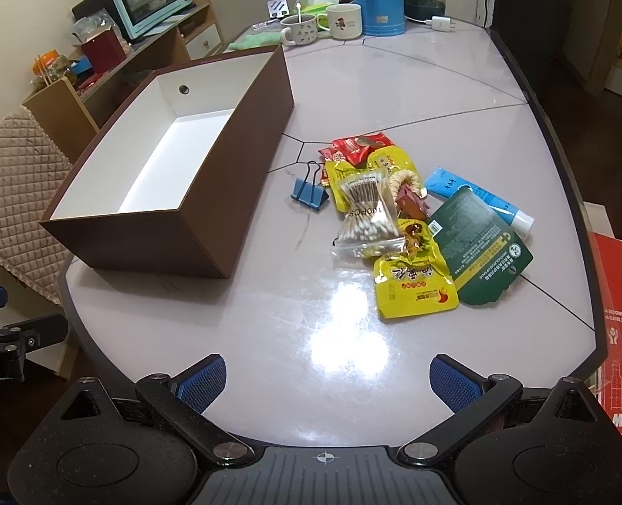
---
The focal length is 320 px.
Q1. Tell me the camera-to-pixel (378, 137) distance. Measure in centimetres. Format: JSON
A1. {"value_cm": 43.4}

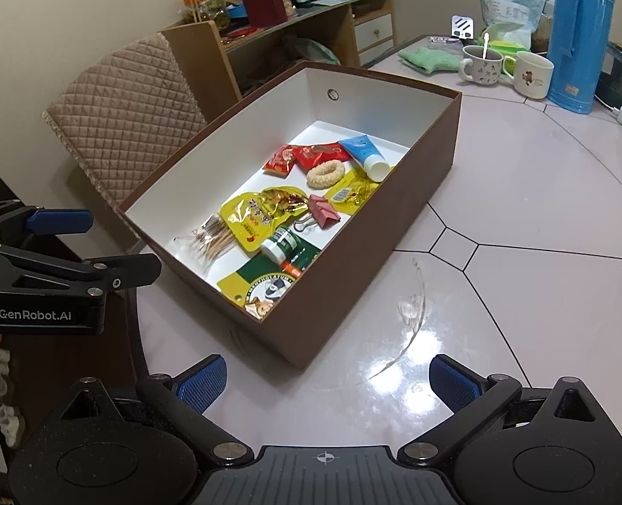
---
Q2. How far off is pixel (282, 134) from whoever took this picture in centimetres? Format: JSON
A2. {"value_cm": 48.0}

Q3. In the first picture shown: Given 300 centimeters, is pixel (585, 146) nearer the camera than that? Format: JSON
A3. {"value": true}

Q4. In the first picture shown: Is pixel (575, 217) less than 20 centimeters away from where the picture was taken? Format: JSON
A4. {"value": false}

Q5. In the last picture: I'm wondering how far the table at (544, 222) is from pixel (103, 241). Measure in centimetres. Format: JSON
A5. {"value_cm": 141.3}

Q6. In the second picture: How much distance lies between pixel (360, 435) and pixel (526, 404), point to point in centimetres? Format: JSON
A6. {"value_cm": 22.0}

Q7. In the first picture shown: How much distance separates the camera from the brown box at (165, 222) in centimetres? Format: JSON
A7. {"value_cm": 26.2}

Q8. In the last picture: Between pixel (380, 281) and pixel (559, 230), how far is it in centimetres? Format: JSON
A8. {"value_cm": 25.0}

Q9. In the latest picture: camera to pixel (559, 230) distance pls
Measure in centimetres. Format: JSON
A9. {"value_cm": 32.7}

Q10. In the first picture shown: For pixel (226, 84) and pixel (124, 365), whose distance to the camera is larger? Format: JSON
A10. {"value": "pixel (226, 84)"}

